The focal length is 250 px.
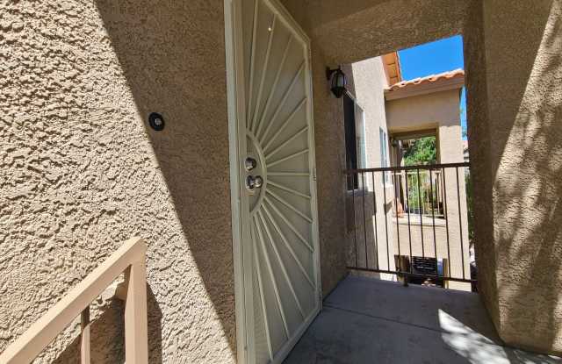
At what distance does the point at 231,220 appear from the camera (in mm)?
1366

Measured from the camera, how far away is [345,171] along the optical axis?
3.11 m

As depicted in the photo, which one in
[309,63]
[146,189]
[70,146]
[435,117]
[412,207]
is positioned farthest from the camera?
[412,207]

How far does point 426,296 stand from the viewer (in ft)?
8.23

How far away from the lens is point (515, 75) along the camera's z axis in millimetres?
1684

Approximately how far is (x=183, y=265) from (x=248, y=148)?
0.75 meters

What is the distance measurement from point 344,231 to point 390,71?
6.56 metres

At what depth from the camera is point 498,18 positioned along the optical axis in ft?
5.69

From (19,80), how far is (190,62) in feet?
2.07

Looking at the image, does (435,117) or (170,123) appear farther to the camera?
(435,117)

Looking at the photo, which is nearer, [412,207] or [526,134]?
[526,134]

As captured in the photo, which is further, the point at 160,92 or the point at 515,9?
the point at 515,9

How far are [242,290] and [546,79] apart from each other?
2.27m

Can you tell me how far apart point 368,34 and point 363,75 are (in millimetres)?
2568

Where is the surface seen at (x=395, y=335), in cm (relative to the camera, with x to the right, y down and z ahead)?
(86, 116, 192)

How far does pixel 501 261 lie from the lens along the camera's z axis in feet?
5.75

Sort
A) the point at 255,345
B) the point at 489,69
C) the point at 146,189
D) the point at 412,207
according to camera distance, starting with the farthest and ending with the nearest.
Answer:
the point at 412,207, the point at 489,69, the point at 255,345, the point at 146,189

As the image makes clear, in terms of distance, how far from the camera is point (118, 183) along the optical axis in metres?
0.88

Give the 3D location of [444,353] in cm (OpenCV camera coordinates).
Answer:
(110, 116, 171)

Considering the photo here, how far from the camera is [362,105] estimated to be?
468 cm

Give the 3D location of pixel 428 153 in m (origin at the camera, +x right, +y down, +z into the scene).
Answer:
(7.43, -1.41, 12.80)

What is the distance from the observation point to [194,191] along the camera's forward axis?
45.6 inches

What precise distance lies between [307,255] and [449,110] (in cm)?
559
